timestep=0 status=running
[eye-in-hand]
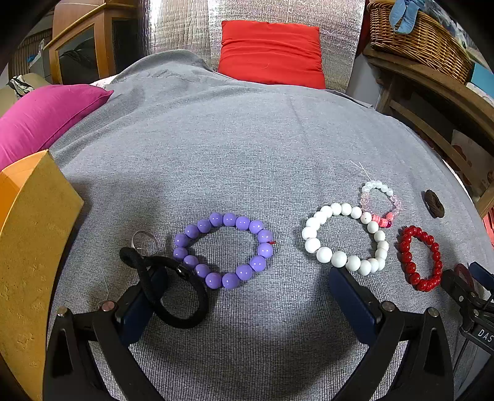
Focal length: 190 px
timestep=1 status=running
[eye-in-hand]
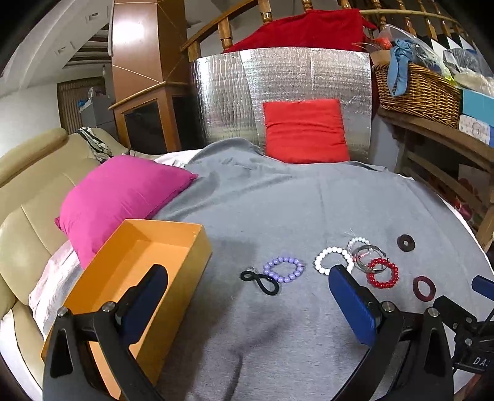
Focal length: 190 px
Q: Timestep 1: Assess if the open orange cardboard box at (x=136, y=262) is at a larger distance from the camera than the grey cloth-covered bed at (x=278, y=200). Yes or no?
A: No.
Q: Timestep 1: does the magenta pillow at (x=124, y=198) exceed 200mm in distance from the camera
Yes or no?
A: Yes.
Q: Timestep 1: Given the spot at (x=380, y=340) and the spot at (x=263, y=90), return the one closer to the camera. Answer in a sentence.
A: Of the two, the spot at (x=380, y=340) and the spot at (x=263, y=90), the one nearest the camera is the spot at (x=380, y=340).
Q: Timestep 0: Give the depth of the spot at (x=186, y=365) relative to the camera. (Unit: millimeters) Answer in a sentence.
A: The range from the camera to the spot at (x=186, y=365) is 69mm.
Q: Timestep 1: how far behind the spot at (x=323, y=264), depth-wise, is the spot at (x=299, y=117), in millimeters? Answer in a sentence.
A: The range offset of the spot at (x=299, y=117) beyond the spot at (x=323, y=264) is 544mm.
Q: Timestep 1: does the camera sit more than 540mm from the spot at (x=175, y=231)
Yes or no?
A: No.
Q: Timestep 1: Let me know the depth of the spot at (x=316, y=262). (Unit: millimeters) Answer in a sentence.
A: From where the picture was taken, the spot at (x=316, y=262) is about 284mm away.
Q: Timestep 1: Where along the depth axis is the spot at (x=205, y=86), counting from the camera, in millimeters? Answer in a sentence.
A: The picture puts the spot at (x=205, y=86) at a depth of 897mm.
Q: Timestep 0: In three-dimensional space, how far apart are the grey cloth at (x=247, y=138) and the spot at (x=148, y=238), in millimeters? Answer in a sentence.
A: From the grey cloth at (x=247, y=138) to the spot at (x=148, y=238) it is 144mm.
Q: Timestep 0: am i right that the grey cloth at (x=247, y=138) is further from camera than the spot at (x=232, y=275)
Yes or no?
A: Yes.
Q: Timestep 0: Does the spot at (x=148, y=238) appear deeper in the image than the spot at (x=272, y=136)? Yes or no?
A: No.
